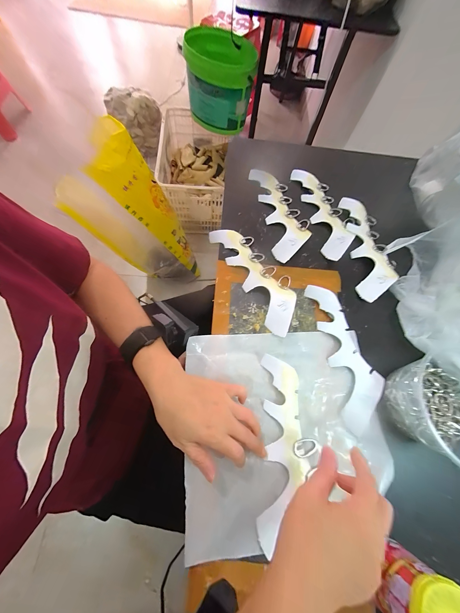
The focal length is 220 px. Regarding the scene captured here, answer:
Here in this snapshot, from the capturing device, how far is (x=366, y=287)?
0.39 metres

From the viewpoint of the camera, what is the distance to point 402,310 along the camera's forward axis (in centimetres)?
37.5

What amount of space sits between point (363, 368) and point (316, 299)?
12.8 cm

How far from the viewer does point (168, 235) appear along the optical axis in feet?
3.07

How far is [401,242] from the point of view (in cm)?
41.7

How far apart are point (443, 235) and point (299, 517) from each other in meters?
0.50

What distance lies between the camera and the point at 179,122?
1.27m

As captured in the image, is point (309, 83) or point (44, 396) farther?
point (309, 83)

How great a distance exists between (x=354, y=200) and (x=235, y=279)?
30.6 cm

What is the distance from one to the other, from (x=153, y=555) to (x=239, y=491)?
103.8cm

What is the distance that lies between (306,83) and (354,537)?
1533 millimetres

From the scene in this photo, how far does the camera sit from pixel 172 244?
0.97 m

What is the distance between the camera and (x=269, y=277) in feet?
1.25

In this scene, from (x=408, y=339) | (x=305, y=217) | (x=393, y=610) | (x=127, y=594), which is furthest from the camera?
(x=127, y=594)

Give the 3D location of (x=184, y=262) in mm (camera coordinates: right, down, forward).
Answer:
(-229, -215, 1074)

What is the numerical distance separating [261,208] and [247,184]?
6.9 centimetres

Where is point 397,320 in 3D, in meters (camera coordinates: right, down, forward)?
(0.282, 0.024, 0.373)

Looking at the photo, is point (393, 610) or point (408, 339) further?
point (408, 339)

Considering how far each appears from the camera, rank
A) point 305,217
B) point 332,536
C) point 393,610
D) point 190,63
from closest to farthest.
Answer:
point 332,536, point 393,610, point 305,217, point 190,63

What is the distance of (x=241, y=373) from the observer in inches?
12.55

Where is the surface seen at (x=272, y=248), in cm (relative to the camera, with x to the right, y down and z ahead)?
(7.8, -10.7, 40.6)

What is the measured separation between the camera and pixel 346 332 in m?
0.35

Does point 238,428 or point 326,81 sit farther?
point 326,81
